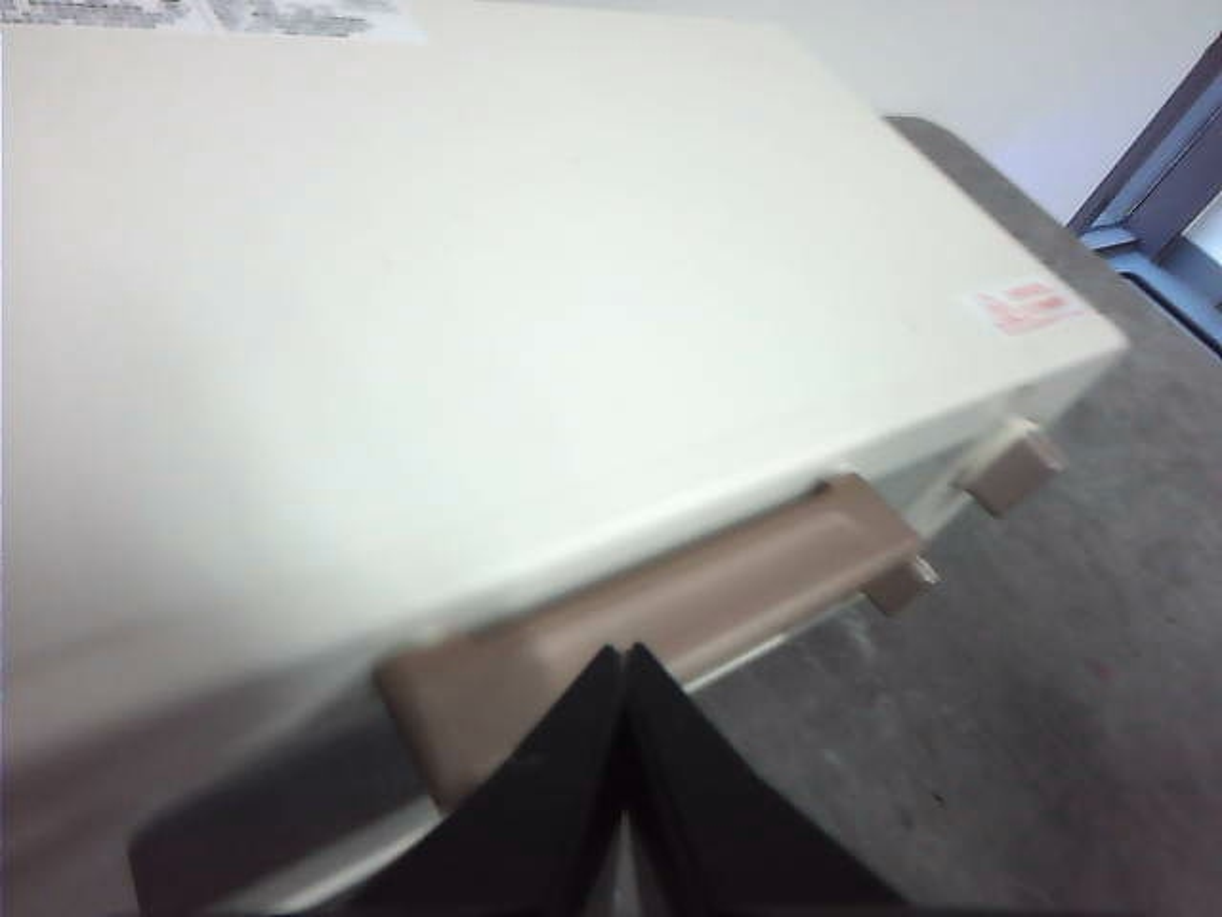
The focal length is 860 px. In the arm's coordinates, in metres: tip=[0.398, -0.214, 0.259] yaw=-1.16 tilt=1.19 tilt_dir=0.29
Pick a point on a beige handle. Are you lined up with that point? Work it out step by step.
Beige handle: at (464, 696)
Going straight down, the gripper lands at: (590, 745)
Error right in the image ≈ -0.020 m
Error up in the image ≈ 0.013 m
Image right, in the arm's axes = (cos(yaw), sin(yaw)) = (cos(-1.16), sin(-1.16)) = (0.399, -0.917)
Image up, in the arm's axes = (-sin(yaw), cos(yaw)) = (0.917, 0.399)
Move = error right × image right + error up × image up = -0.020 × (0.399, -0.917) + 0.013 × (0.917, 0.399) = (0.004, 0.024) m
Target = tip + move = (0.398, -0.214) + (0.004, 0.024) = (0.402, -0.190) m
Distance to move = √(0.004² + 0.024²) = 0.024 m
Lined up (within 0.02 m)? 0.024 ≥ 0.02, so no
